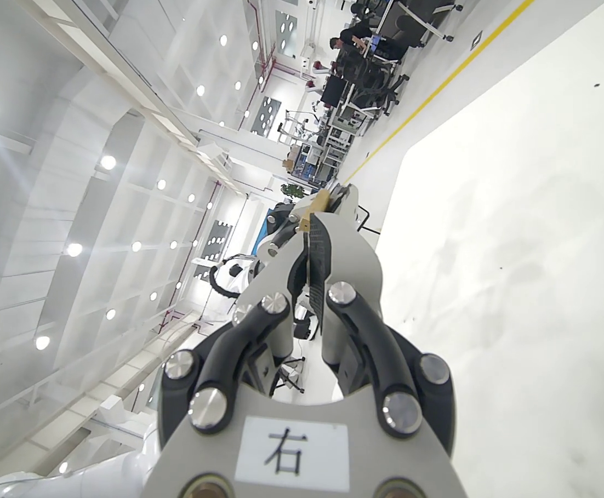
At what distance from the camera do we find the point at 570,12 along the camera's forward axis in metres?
1.047

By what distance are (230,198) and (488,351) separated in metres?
6.713

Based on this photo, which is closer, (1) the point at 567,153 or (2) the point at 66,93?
(1) the point at 567,153

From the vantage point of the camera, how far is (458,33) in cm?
234.7

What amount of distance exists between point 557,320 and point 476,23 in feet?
10.029

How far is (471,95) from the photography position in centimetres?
182.9

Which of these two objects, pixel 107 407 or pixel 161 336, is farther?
pixel 161 336

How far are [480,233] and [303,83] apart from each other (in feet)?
23.786

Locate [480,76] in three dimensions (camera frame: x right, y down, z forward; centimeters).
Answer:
(130.7, -124.8, 175.8)

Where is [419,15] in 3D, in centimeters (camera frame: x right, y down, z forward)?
(123.5, -242.9, 245.1)

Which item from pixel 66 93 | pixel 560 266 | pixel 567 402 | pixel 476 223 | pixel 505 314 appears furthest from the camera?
pixel 66 93

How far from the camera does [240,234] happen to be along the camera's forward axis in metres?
6.539

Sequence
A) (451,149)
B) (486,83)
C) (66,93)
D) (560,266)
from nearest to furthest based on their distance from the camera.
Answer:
(560,266) < (451,149) < (486,83) < (66,93)

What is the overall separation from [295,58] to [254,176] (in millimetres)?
3106

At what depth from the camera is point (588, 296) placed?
16.8cm

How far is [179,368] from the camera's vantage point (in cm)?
7.2

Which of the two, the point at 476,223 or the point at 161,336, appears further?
the point at 161,336

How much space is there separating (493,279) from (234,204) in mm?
6634

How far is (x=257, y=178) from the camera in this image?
6.467 meters

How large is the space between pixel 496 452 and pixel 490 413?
1.10 inches

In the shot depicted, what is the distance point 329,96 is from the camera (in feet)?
15.246

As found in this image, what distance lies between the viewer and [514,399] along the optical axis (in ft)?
0.653

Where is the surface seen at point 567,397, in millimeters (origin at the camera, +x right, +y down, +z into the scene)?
(172, 97, 163)
